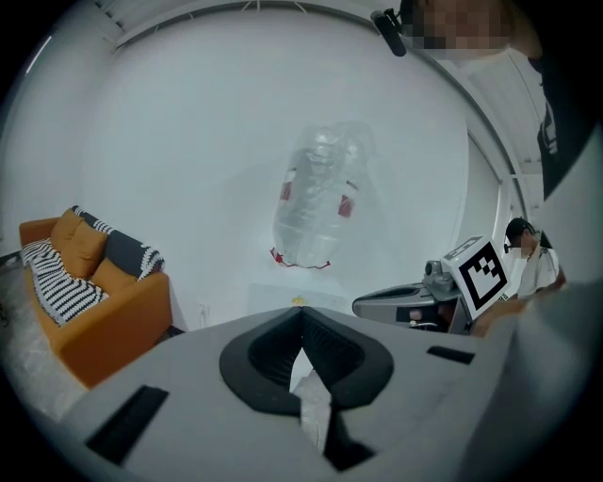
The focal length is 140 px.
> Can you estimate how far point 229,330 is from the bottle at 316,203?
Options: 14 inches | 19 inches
14 inches
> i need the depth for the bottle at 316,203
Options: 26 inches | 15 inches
15 inches
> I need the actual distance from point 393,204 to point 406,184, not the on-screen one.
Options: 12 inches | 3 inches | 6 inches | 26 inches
6 inches
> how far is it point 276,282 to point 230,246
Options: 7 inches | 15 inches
15 inches
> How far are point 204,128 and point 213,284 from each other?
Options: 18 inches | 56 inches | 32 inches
32 inches
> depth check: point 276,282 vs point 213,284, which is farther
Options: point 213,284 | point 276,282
point 213,284
